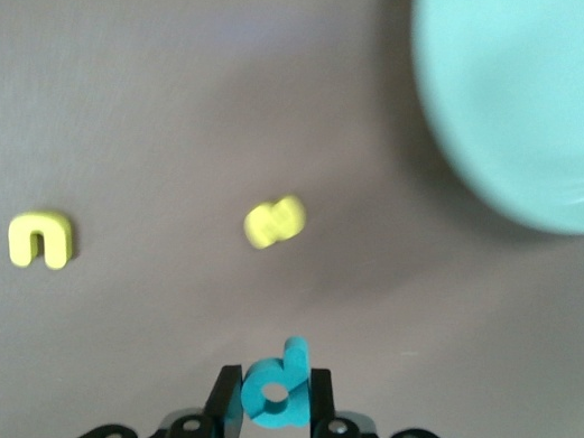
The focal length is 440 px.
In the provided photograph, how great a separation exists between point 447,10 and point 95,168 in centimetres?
16.7

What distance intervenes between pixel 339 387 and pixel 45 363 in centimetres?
15.5

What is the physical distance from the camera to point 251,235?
211 mm

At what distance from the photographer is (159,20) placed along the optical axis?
0.18m

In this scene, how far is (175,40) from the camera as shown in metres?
0.18

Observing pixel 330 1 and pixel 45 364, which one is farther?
pixel 45 364

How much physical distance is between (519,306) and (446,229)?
70 mm

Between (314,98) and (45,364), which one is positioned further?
(45,364)

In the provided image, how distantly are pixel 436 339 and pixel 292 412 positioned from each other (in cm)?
12.5

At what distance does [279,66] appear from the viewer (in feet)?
0.63

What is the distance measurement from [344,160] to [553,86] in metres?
0.10

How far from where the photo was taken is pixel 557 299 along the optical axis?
242mm

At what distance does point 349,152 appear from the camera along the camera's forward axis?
205 mm

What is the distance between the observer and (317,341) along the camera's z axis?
0.764 feet

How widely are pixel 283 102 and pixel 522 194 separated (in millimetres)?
123

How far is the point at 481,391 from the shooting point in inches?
10.07

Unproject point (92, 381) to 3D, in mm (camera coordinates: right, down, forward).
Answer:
(-104, 85, 225)

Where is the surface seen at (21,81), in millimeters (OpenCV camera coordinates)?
(-111, -57, 183)

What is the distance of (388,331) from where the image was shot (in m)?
0.24

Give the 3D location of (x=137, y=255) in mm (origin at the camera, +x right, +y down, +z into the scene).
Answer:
(-74, 18, 208)
